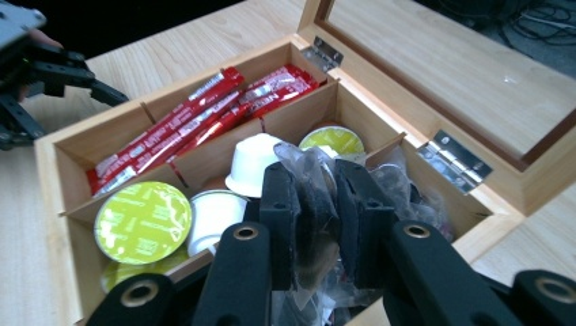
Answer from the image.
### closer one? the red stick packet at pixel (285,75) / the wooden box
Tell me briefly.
The wooden box, by the look of it.

